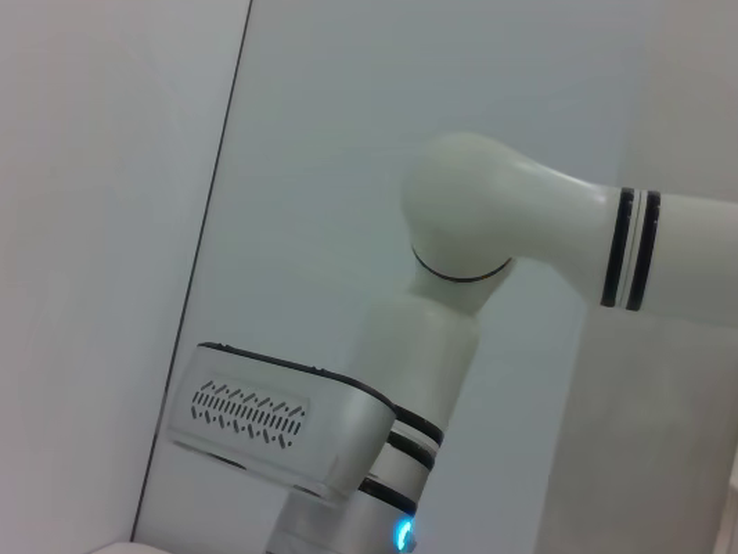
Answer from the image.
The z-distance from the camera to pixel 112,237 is 716 mm.
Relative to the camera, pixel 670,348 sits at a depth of 1740 mm.
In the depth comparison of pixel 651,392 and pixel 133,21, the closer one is pixel 133,21.
